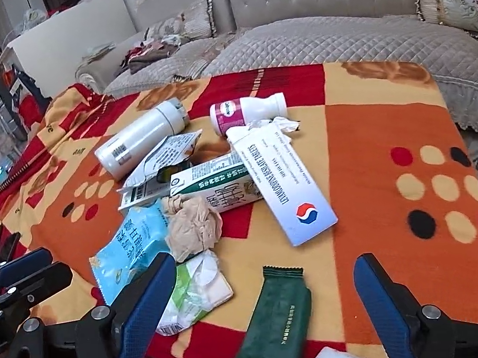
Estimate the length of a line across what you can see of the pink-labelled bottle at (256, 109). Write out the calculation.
Real size: about 10.9 cm
Opposite edges: (211, 122), (285, 102)
Apparent size = sqrt((285 - 211)^2 + (122 - 102)^2) = 77 px
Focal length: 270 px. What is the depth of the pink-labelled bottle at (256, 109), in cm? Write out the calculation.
Depth = focal length * real size / apparent size = 270 * 10.9 / 77 = 38.2 cm
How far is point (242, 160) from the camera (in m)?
0.242
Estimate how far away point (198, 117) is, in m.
0.468
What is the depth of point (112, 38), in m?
1.675
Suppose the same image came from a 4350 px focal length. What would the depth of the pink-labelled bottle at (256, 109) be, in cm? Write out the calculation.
Depth = focal length * real size / apparent size = 4350 * 10.9 / 77 = 615.8 cm
